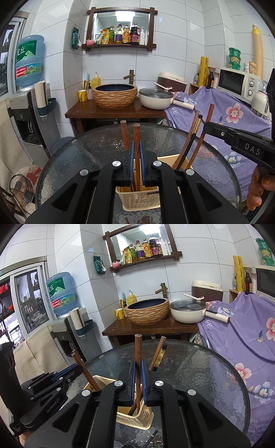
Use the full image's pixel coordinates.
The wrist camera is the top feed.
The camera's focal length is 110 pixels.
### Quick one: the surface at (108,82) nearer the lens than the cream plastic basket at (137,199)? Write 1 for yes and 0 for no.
0

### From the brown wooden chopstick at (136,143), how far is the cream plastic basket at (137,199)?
124 mm

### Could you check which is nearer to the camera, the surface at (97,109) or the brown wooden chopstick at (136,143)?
The brown wooden chopstick at (136,143)

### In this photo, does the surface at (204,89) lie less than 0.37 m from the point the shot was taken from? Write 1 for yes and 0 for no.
0

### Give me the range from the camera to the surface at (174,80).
912 mm

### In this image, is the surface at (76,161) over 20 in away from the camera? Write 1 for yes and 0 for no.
0

